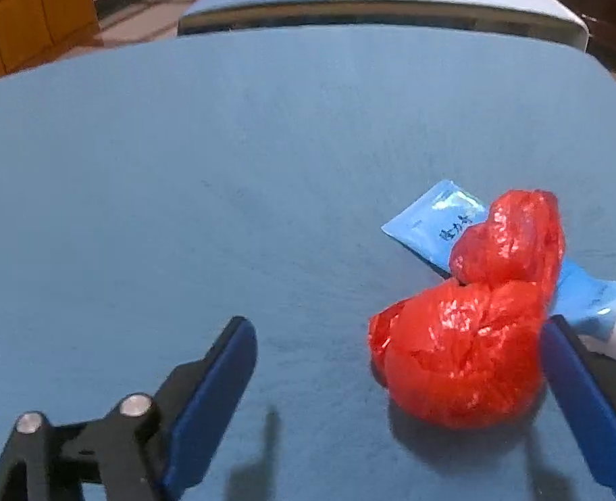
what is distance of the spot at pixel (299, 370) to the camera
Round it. about 15 centimeters
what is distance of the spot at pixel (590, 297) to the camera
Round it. about 13 centimeters
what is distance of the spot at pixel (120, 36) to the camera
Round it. about 211 centimeters
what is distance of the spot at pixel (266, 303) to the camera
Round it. about 17 centimeters
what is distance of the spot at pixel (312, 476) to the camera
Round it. about 12 centimeters
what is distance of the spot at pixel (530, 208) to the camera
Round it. about 12 centimeters
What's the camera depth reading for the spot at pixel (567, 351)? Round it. about 8 centimeters
